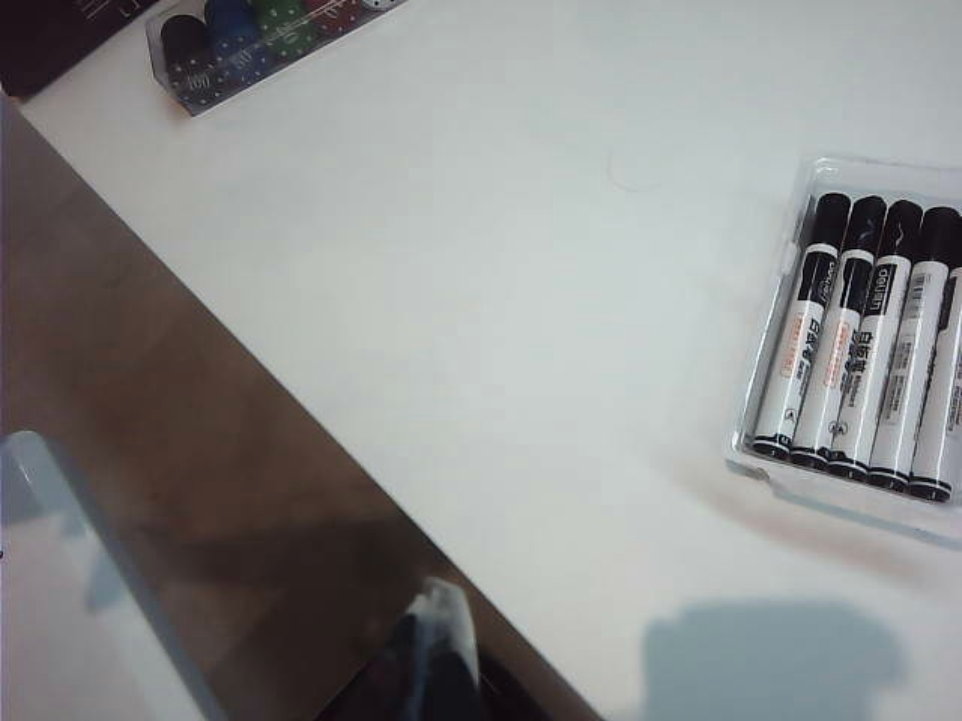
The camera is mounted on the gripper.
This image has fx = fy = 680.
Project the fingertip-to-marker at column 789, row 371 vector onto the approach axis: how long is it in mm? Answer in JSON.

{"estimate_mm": 208}

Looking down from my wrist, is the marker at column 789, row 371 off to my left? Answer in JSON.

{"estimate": false}

